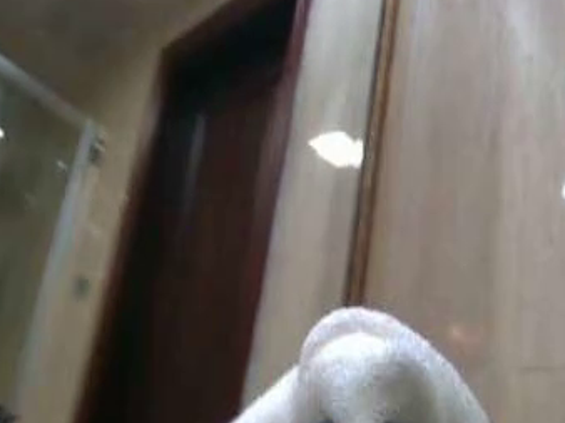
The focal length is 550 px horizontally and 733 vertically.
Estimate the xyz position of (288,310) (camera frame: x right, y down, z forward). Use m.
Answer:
(0.015, 0.162, 1.171)

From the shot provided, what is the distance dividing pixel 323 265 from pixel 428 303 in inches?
10.55

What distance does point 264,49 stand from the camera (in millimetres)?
1794

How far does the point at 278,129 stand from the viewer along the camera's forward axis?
4.733 feet

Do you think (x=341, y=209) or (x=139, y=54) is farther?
(x=139, y=54)

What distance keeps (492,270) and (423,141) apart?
28.0 centimetres

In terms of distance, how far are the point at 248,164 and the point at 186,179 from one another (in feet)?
1.175

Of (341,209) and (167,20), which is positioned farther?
(167,20)

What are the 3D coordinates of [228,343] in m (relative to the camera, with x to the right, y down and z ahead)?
(-0.134, 0.253, 1.379)

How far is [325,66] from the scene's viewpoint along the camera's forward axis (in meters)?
1.391

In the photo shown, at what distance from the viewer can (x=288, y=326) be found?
115.2 centimetres

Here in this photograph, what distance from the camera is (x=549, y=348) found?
2.498ft

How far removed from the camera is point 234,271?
149.8cm

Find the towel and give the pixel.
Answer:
(361,370)

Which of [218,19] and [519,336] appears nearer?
[519,336]

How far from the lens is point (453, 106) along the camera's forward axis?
105.3 cm

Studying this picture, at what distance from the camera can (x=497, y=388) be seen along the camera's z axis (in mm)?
796

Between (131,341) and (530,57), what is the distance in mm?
1315
